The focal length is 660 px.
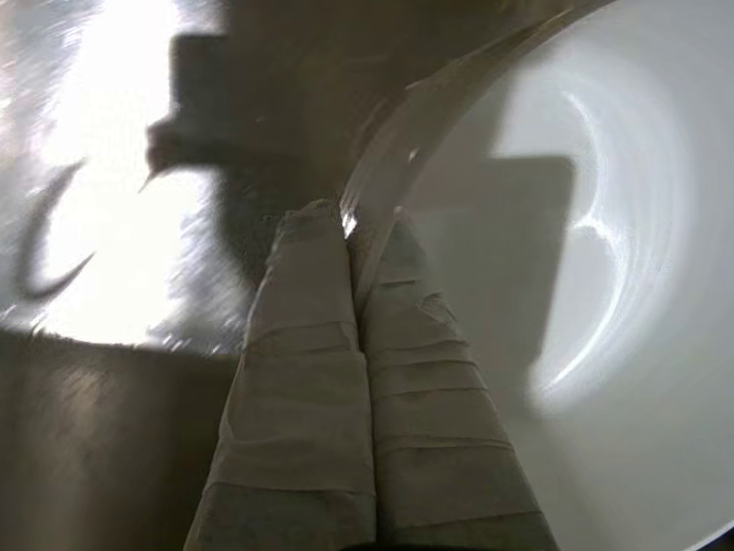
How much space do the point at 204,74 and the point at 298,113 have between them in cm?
4.8

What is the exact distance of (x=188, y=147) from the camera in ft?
0.984

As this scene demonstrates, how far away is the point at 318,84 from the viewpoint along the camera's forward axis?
1.015ft

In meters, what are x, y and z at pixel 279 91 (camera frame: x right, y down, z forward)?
(-0.042, -0.086, 0.305)

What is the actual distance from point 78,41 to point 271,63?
0.086 meters

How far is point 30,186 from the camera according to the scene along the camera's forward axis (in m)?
0.284

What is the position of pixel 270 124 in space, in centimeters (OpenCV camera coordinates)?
(-4.7, -7.1, 30.8)

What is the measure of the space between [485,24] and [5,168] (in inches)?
9.26

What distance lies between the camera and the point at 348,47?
1.011ft

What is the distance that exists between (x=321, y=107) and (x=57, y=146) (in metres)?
0.123

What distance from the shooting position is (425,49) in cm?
32.0

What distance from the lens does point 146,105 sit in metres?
0.288

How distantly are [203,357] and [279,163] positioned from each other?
108mm

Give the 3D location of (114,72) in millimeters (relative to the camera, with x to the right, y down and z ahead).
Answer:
(-113, -90, 280)

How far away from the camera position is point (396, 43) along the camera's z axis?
314mm

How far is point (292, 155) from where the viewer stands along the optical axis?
316 mm

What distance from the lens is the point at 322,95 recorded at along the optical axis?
312mm

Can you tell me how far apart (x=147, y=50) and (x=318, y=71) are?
7.9 cm
